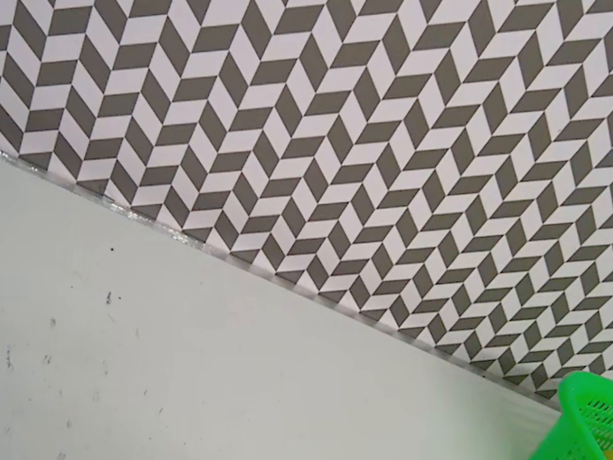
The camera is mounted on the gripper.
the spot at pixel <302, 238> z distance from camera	58 cm
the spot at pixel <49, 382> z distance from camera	36 cm
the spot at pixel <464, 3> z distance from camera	49 cm
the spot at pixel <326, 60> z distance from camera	51 cm
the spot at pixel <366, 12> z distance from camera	49 cm
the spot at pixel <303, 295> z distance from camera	61 cm
